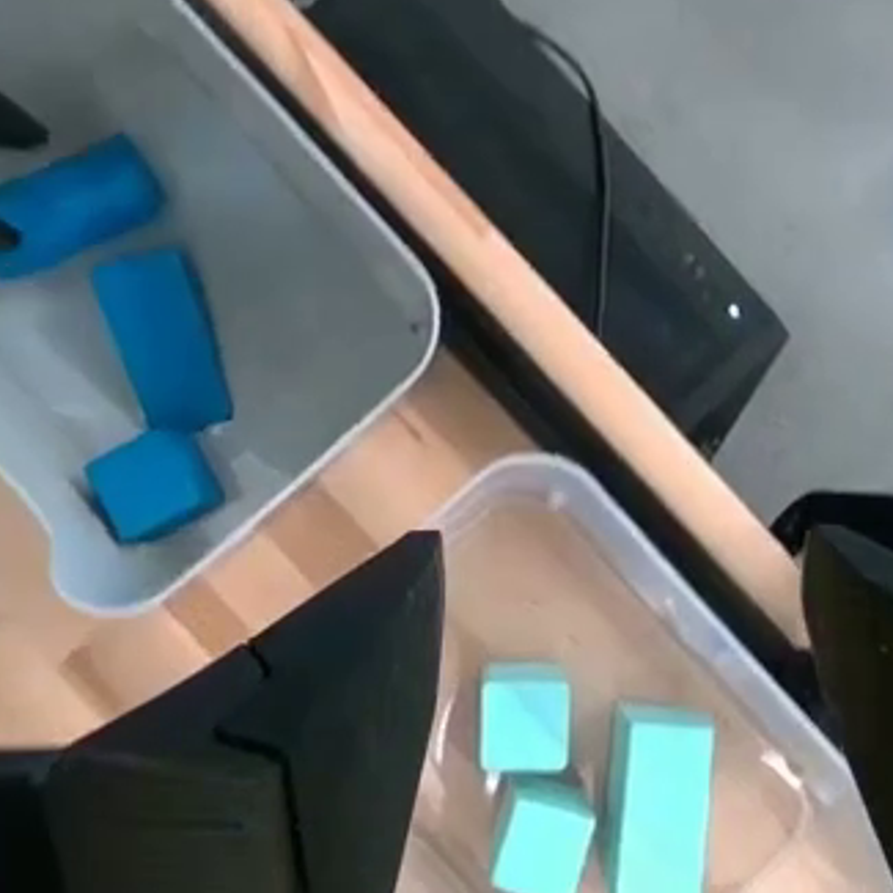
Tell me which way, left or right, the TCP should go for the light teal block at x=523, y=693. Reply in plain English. That's left.
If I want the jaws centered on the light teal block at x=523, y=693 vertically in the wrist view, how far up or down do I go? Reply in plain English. Moving 139 millimeters down aligns it.
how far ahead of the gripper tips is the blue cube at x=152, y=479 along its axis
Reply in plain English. Approx. 176 millimeters.
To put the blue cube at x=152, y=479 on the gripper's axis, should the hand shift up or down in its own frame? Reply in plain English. The gripper should go down.
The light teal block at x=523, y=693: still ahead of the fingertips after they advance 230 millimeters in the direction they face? No.
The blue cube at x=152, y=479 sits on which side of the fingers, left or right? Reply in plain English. Easy: left.
